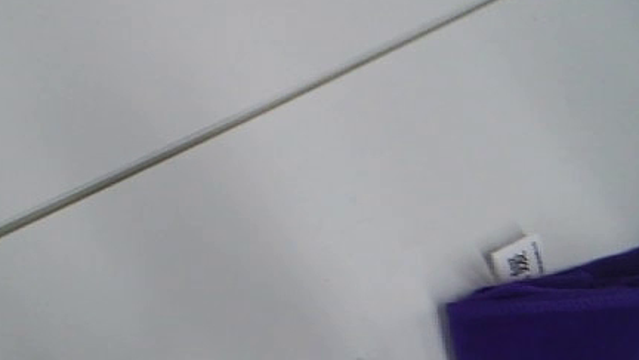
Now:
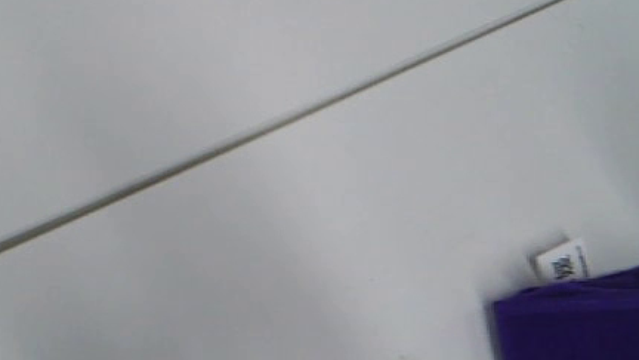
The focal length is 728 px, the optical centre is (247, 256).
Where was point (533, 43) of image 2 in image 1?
[486, 37]
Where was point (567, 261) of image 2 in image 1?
[522, 257]
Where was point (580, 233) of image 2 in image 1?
[536, 228]
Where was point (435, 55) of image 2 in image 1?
[388, 50]
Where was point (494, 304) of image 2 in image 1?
[447, 306]
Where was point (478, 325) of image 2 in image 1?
[431, 327]
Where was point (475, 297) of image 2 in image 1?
[428, 297]
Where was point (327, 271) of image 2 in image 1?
[280, 275]
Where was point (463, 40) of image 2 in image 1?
[416, 35]
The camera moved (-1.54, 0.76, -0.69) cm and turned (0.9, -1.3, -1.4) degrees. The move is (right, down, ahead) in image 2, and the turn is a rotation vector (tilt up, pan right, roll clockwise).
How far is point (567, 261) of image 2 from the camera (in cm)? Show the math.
In image 1: (522, 257)
Lens distortion: small
With the camera's turn undone = (522, 257) rotated by (-0.9, 1.3, 1.4) degrees = (541, 275)
Disparity in x = 541 − 567 = -26 px
Pixels from centre = 541 − 247 = 294 px
Depth = (focal length × move right − pixels from centre × move ahead) ÷ disparity = (728 × (-1.54) − 294 × (-0.69)) ÷ (-26) = (-1121.12 − (-202.86)) ÷ (-26) = -918.26 ÷ (-26) = 35.3 cm
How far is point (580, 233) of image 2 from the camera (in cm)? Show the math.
In image 1: (536, 228)
Lens distortion: small
With the camera's turn undone = (536, 228) rotated by (-0.9, 1.3, 1.4) degrees = (556, 247)
Disparity in x = 556 − 580 = -24 px
Pixels from centre = 556 − 247 = 309 px
Depth = (focal length × move right − pixels from centre × move ahead) ÷ disparity = (728 × (-1.54) − 309 × (-0.69)) ÷ (-24) = (-1121.12 − (-213.21)) ÷ (-24) = -907.91 ÷ (-24) = 37.8 cm
